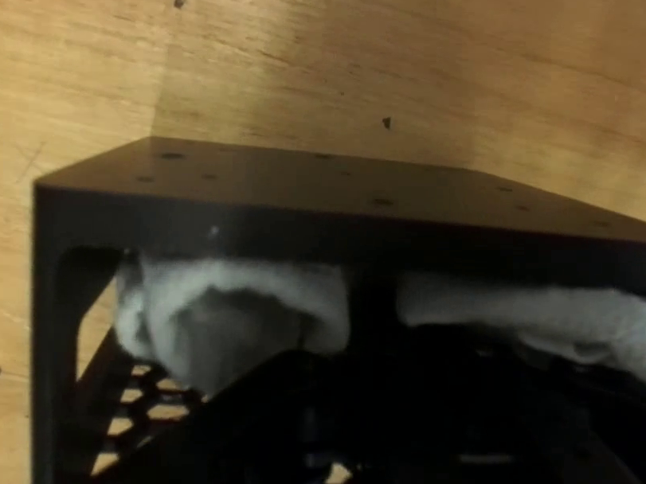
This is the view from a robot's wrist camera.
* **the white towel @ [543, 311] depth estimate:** 0.122 m.
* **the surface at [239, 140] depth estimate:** 0.232 m.
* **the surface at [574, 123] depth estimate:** 0.248 m.
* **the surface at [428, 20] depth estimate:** 0.231 m.
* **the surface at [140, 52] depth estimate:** 0.220 m.
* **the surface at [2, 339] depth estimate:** 0.239 m.
